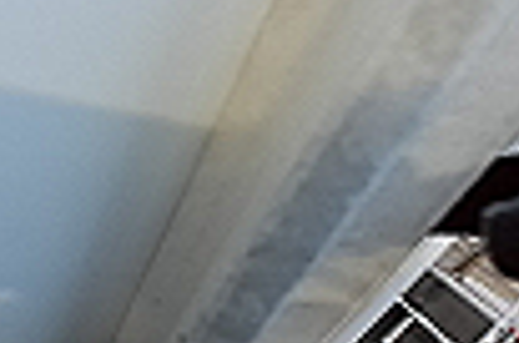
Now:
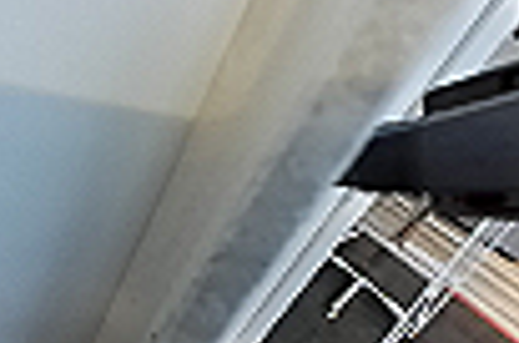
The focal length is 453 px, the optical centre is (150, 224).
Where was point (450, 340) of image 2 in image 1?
out of view
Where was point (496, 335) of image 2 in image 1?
out of view
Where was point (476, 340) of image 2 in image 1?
out of view
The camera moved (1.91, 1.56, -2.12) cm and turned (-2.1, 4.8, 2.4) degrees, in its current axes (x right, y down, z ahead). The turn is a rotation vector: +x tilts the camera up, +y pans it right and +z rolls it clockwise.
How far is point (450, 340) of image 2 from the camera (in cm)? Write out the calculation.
Same point in image 1: out of view, so can't triangulate
Depth ≈ 200.5 cm
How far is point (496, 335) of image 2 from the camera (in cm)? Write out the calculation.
Same point in image 1: out of view, so can't triangulate
Depth ≈ 215.8 cm
